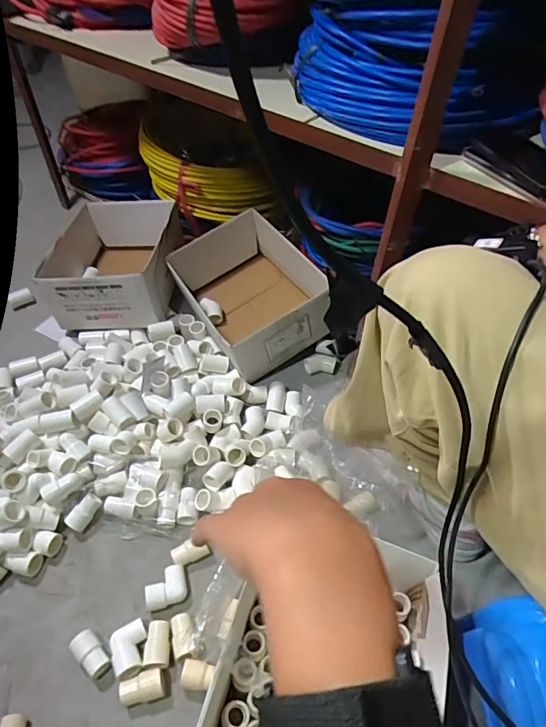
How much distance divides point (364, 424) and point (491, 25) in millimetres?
485

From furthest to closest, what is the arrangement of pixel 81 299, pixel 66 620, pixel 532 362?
pixel 81 299 → pixel 66 620 → pixel 532 362

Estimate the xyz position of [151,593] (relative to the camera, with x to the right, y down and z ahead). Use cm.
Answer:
(-16.1, 30.4, 61.7)

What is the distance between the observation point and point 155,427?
2.537 feet

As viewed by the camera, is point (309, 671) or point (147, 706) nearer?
point (309, 671)

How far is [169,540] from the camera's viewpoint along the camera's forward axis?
68.1 cm

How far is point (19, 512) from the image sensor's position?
646 millimetres

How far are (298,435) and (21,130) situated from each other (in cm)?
128.3

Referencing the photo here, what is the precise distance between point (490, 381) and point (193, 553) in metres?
0.47

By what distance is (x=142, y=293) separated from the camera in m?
0.87

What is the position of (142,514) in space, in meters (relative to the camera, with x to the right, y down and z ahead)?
(-0.193, 0.223, 0.689)

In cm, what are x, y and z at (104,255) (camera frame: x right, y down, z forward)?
(-41.0, -26.4, 113.5)

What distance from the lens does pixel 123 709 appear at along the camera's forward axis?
1.837 feet

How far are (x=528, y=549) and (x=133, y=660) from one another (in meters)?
0.47

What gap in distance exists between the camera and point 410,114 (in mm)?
600

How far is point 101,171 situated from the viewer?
47.65 inches

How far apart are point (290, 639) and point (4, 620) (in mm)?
616

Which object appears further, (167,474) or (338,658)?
(167,474)

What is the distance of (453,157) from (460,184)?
7.3 cm

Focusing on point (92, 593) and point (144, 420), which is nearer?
point (92, 593)

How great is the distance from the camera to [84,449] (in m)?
0.73

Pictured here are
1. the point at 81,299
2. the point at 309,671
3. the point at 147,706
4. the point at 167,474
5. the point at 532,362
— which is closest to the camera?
the point at 309,671

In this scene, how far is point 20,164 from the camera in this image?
4.398 ft
